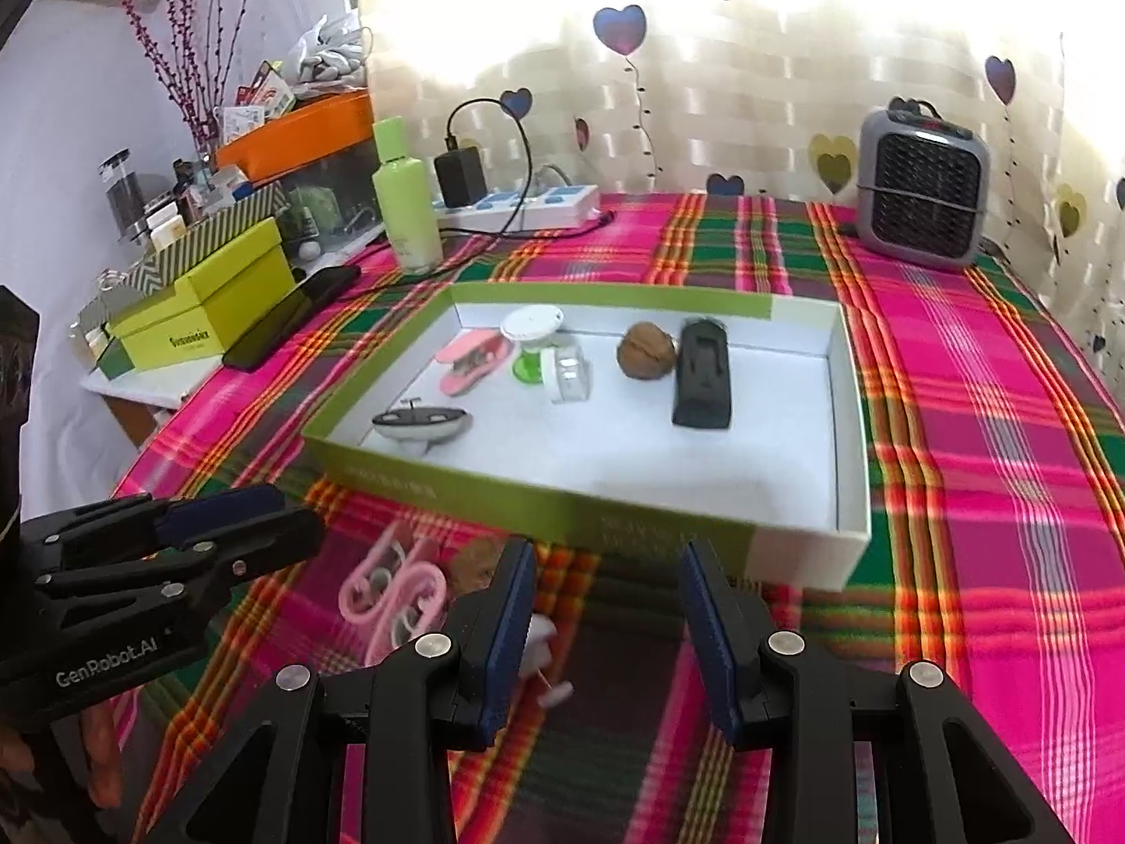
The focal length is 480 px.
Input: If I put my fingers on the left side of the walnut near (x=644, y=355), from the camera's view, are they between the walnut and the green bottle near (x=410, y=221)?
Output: yes
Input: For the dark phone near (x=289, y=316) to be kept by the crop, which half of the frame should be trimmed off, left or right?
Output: right
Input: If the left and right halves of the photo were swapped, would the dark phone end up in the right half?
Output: yes
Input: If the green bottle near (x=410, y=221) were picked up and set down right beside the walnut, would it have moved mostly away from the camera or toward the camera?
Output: toward the camera
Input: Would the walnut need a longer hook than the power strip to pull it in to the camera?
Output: no
